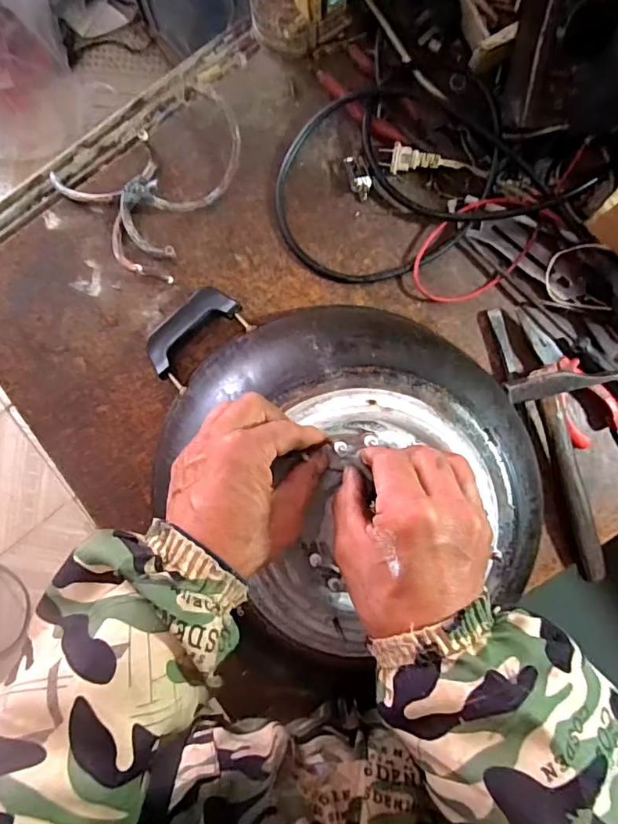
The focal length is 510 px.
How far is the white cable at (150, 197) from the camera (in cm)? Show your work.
Edge pixels: (62, 197), (225, 99)
Physical size ≈ 18.4 cm
Size in the image = √((225 − 62)² + (197 − 99)²) = 190 px
Depth = focal length × physical size ÷ size in the image = 510 × 18.4 ÷ 190 = 49.4 cm
